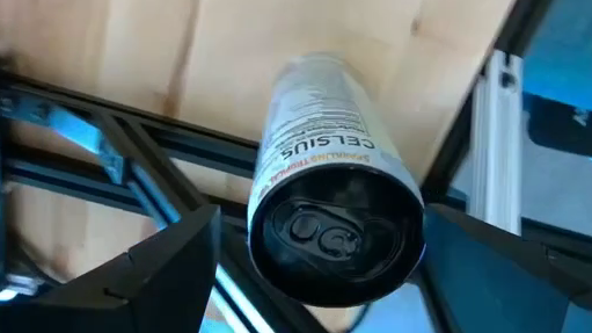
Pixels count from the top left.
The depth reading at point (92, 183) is 26.4 centimetres.
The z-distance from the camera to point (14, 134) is 26.5 centimetres.
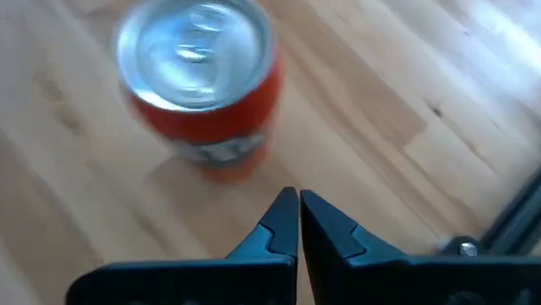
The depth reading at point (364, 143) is 22.4 centimetres.
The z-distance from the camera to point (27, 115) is 21.7 centimetres.
